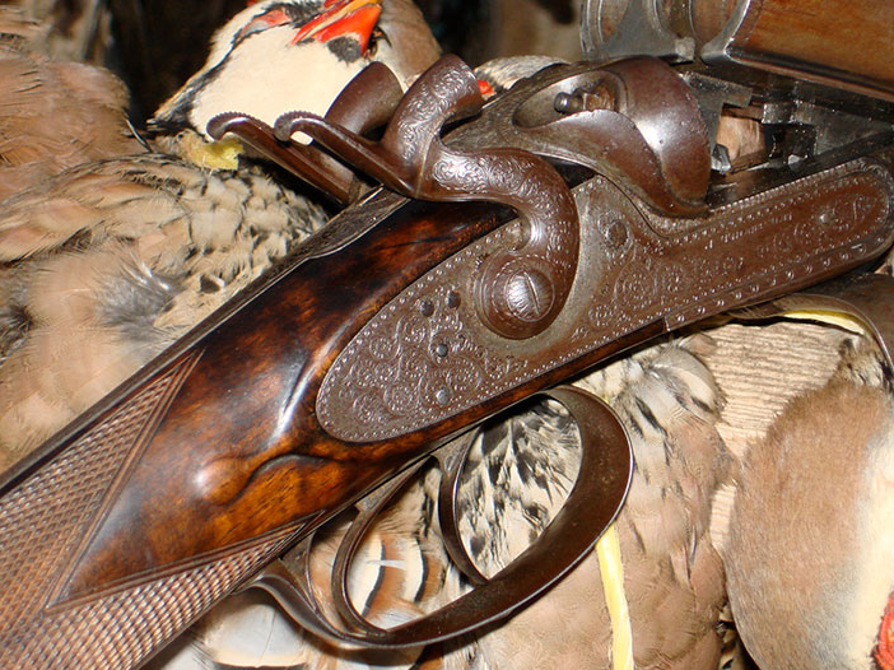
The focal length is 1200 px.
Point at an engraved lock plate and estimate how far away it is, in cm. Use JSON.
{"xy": [601, 297], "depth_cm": 20.7}
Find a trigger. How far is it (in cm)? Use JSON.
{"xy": [451, 506], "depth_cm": 23.7}
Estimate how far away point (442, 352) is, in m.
0.20
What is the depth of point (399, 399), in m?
0.19
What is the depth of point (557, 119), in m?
0.20
